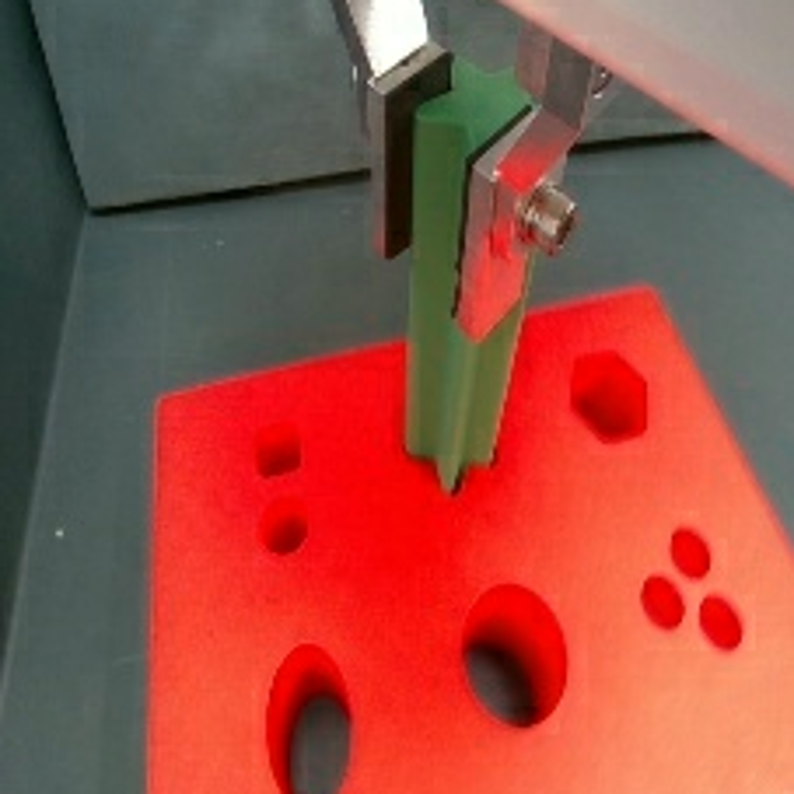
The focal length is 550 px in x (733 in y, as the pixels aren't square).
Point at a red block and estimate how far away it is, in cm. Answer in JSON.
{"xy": [680, 659], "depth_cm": 18.8}
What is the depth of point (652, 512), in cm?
21.4
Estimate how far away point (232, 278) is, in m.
0.335
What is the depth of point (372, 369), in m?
0.242
